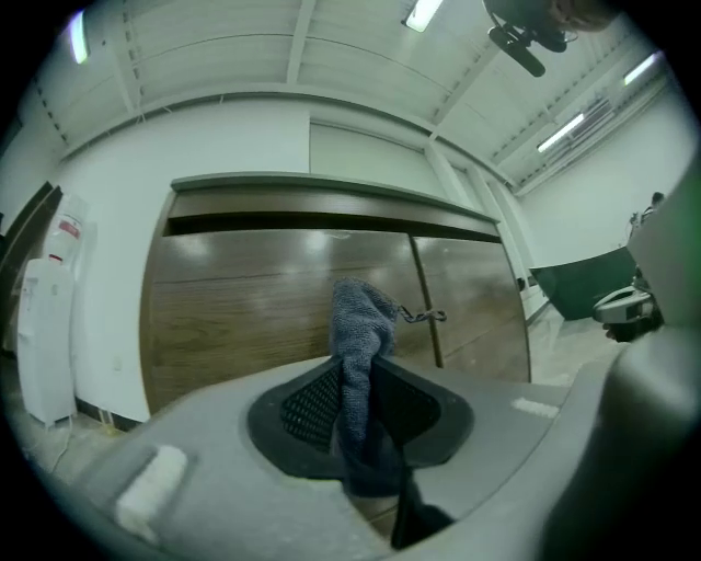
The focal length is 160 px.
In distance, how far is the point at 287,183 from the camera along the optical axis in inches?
8.35

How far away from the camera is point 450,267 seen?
0.892 ft

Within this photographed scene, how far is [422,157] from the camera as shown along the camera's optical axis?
1.787 m

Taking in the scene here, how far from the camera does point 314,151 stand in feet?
4.034

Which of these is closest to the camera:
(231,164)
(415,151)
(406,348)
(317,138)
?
(406,348)

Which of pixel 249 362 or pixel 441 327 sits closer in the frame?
pixel 249 362

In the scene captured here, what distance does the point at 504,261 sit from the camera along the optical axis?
1.187 ft

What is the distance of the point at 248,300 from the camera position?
0.159 metres

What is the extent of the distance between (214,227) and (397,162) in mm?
1917

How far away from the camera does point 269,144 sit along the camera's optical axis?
0.903 metres

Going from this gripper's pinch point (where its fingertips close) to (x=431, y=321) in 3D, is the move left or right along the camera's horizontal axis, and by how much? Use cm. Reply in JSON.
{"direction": "right", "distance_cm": 11.1}

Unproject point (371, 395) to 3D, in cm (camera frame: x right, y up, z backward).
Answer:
(1.4, -8.0, -9.6)

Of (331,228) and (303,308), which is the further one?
(331,228)

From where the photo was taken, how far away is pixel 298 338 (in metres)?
0.166

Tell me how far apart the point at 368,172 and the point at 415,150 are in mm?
1098

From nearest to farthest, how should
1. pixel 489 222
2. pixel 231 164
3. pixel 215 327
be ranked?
pixel 215 327
pixel 489 222
pixel 231 164

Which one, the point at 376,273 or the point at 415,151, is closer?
the point at 376,273

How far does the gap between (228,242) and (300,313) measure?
0.121m

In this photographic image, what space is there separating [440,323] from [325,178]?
28.3 cm

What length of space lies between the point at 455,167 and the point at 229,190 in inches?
124.26

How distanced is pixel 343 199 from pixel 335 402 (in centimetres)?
24.3

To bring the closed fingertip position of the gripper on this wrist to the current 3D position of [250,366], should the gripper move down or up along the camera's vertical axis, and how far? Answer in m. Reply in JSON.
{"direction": "down", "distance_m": 0.039}

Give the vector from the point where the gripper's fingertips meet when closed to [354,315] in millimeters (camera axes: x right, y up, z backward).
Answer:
(-6, 27, -2)

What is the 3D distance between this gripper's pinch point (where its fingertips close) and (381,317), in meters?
0.028

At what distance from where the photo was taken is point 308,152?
38.72 inches

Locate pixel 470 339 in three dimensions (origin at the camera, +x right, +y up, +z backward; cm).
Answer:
(20.9, -11.1, -24.3)

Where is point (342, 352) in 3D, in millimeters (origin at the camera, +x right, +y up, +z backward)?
(-6, -50, -102)
